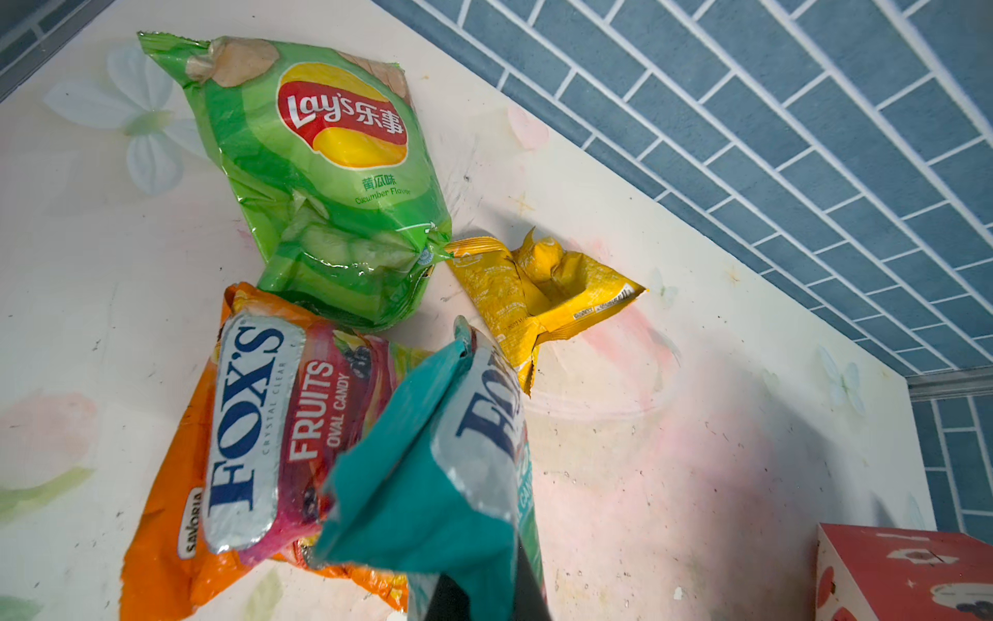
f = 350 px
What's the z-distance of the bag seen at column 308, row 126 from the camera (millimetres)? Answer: about 190 millimetres
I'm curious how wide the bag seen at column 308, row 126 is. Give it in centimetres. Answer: about 12.6 centimetres
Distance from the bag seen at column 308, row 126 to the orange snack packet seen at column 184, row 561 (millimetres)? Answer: about 196 millimetres
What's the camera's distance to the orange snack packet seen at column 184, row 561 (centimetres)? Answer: about 12.8 centimetres
